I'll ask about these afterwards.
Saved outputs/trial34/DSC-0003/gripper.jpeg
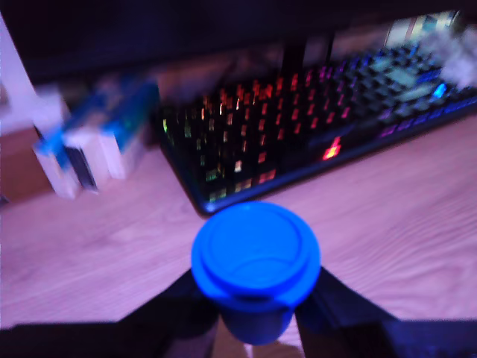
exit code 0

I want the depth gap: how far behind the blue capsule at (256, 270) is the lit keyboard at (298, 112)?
9.5 inches
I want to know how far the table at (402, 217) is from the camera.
11.5 inches
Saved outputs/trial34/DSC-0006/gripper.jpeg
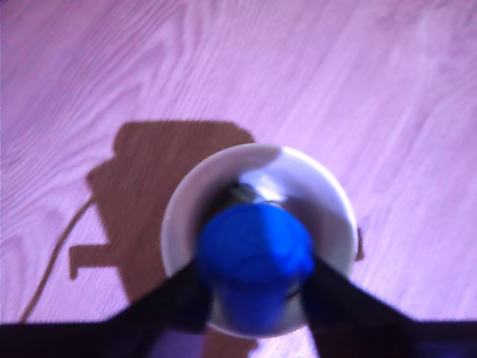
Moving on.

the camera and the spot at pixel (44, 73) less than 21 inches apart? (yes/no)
Yes
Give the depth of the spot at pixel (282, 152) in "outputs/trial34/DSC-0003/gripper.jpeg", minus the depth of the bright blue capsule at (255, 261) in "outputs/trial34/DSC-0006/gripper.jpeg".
8.0 inches
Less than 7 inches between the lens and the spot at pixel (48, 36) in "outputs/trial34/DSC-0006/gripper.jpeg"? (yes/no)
No
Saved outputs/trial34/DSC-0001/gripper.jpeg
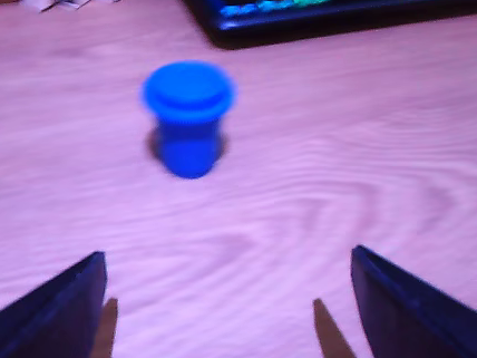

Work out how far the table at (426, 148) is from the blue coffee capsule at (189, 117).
4.7 inches
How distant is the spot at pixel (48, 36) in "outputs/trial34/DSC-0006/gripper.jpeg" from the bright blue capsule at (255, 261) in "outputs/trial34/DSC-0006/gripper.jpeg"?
9.9 inches
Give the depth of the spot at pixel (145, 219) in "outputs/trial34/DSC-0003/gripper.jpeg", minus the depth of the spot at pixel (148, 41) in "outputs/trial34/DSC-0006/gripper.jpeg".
1.5 inches
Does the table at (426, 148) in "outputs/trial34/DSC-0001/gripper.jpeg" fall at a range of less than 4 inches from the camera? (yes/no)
No
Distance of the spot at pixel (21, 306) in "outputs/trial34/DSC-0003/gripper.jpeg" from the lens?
9.1 inches
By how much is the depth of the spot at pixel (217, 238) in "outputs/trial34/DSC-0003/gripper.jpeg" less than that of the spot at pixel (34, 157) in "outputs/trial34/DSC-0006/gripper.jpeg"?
5.4 inches
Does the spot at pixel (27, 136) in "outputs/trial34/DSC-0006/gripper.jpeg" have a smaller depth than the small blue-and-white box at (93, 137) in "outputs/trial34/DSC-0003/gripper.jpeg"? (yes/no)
Yes
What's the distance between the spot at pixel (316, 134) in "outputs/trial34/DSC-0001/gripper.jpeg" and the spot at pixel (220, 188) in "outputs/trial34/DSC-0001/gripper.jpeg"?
2.4 inches
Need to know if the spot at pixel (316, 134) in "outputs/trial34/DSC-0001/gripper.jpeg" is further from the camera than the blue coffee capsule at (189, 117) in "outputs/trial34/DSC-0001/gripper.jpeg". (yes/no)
Yes
